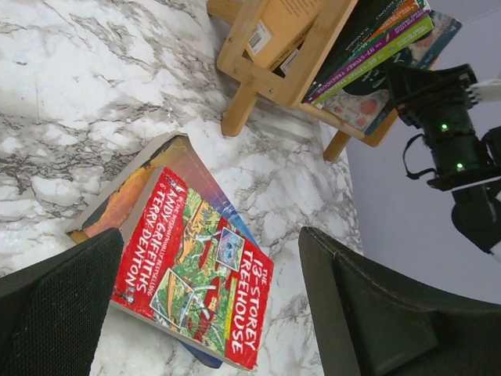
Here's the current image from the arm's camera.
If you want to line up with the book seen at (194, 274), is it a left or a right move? left
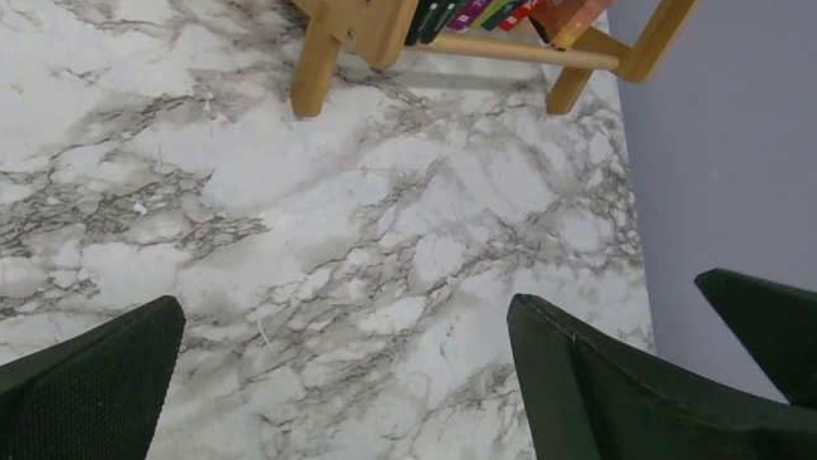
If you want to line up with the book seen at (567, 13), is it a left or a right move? right
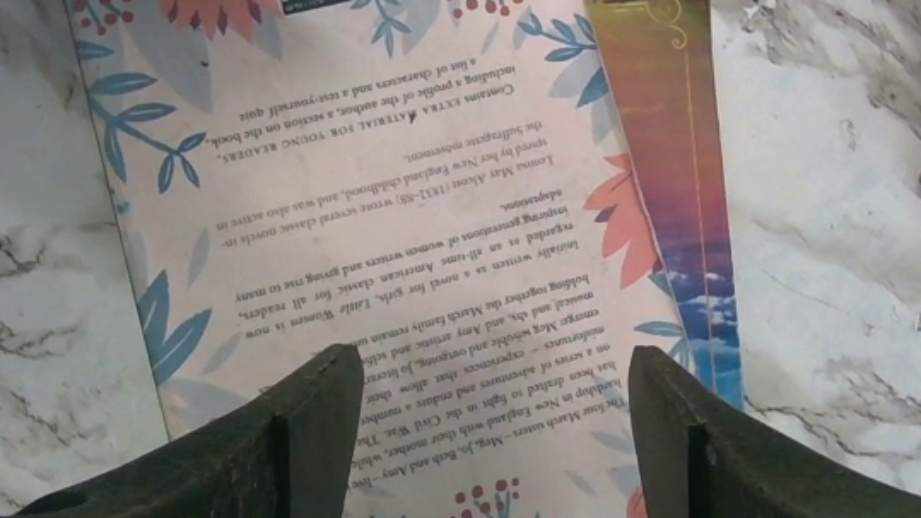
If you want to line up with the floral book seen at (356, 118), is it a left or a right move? left
